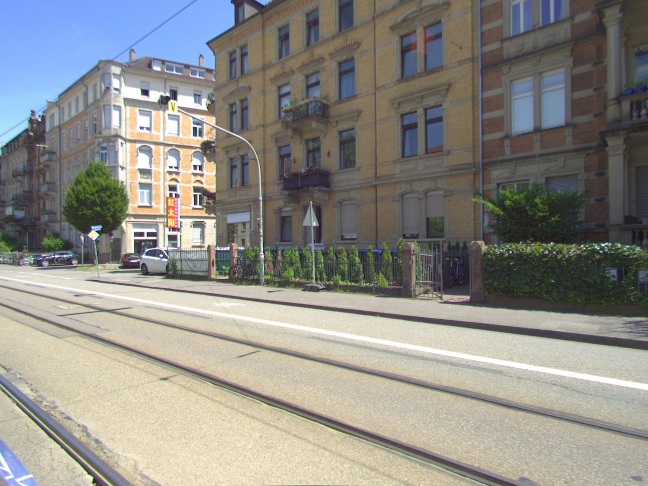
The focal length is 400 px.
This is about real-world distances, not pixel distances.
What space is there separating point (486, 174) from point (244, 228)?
592 inches

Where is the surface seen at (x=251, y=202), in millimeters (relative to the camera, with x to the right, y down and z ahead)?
(-4586, -2472, 25417)

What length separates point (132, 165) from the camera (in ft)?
135

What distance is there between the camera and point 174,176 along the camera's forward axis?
143 ft

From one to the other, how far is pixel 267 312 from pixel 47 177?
54.5 m

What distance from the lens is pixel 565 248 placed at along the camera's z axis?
1147 cm

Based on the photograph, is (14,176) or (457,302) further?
(14,176)

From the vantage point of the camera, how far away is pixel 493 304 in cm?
1023

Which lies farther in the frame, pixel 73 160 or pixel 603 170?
pixel 73 160

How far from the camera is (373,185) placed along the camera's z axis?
19.8 m

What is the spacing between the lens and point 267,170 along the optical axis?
2484cm

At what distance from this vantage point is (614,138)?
11.9m

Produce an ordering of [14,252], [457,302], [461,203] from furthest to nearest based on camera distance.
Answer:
[14,252], [461,203], [457,302]

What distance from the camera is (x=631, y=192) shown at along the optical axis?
43.4 ft

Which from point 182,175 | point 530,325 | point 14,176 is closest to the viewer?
point 530,325

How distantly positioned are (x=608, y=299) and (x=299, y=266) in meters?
9.04

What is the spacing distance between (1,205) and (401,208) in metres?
81.0

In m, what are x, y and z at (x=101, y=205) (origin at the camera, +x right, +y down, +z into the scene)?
(-19.14, -3.17, 34.10)

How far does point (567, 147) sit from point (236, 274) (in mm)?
13264

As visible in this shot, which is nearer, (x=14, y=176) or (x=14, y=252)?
(x=14, y=252)

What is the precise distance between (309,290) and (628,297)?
28.2ft

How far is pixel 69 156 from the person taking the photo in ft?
156

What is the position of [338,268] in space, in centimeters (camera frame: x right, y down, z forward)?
(51, 87, 1412)
